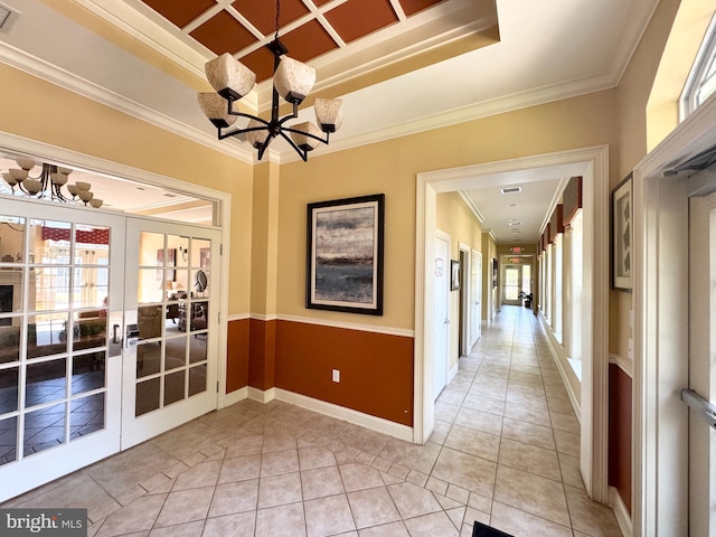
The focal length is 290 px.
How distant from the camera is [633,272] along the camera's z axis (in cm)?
158

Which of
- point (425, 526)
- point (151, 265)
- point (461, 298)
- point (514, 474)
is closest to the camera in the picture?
point (425, 526)

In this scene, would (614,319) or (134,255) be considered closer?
(614,319)

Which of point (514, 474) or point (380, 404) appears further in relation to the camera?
point (380, 404)

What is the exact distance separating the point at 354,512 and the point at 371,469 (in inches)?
17.7

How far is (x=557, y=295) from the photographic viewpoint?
575 cm

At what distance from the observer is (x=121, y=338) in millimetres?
2492

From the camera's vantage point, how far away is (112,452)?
95.2 inches

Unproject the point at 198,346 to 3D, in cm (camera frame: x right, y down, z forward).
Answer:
(-170, 83, 308)

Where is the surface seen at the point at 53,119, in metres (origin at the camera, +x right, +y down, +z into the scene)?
(-2.16, -1.06, 2.05)

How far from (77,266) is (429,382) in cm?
307

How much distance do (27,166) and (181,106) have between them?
4.36 ft

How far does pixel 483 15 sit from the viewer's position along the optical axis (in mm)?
1786

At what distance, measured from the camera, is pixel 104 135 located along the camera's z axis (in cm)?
231

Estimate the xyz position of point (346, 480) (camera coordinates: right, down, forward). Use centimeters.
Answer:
(-9, 158, 216)

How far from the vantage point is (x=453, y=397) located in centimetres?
372

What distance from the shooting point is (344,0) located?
1.87 m

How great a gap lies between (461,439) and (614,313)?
67.1 inches

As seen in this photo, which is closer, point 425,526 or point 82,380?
point 425,526

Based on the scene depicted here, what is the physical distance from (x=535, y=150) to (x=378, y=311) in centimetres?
187

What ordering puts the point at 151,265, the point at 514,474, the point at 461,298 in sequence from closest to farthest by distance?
the point at 514,474 < the point at 151,265 < the point at 461,298

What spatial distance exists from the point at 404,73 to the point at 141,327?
3056mm

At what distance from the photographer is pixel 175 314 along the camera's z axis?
2.90 meters
